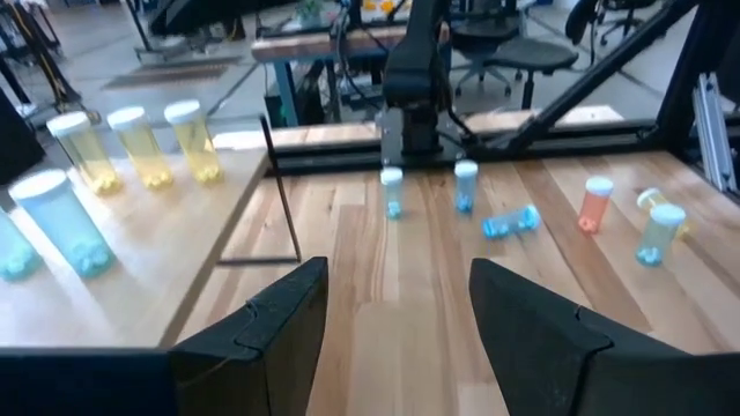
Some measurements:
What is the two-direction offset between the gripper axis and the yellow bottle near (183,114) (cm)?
15.2 to the left, 2.8 up
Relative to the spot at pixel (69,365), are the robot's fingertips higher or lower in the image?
higher
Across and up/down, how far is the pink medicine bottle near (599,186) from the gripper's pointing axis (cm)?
22.8 to the right, 5.4 down
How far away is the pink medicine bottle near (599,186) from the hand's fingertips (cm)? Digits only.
36.7
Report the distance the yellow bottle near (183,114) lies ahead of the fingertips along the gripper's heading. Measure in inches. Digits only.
7.4
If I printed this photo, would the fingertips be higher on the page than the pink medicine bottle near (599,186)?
no
